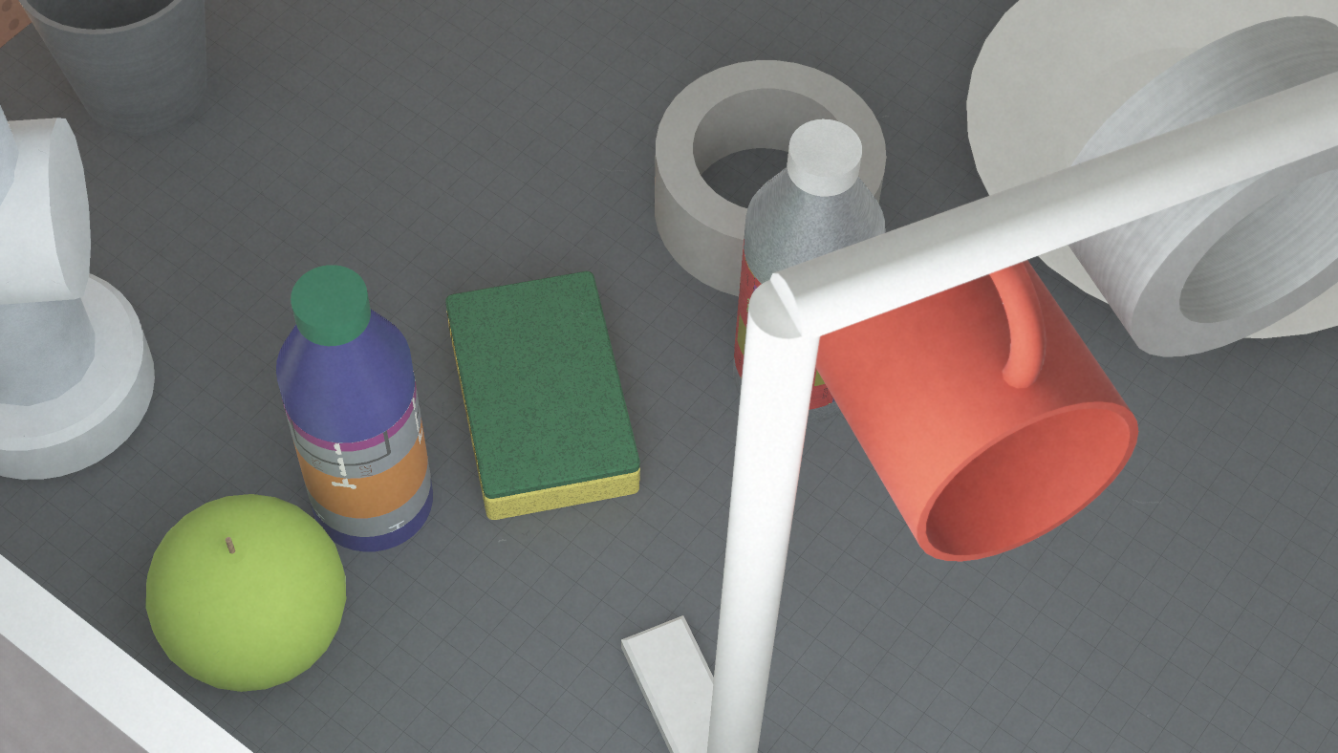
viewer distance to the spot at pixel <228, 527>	0.86 metres
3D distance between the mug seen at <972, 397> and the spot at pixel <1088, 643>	0.35 metres
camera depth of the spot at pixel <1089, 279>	1.00 metres
